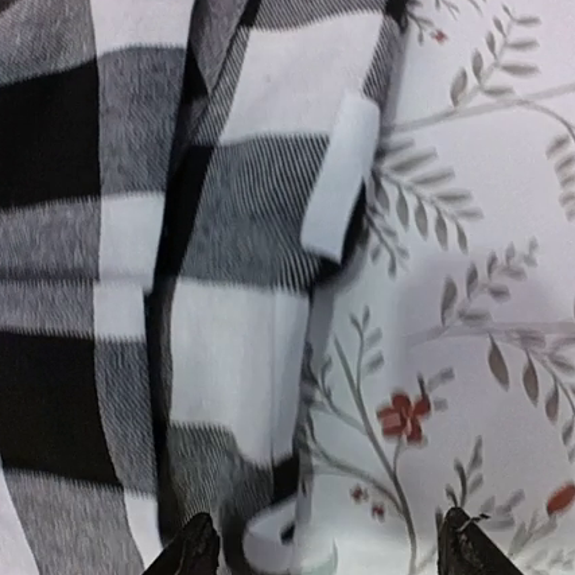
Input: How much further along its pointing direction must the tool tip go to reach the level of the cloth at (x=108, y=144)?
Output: Around 45 millimeters
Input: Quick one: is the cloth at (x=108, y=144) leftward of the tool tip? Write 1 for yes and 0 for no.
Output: 1
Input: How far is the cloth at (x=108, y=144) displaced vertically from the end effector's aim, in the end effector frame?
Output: 78 millimeters up
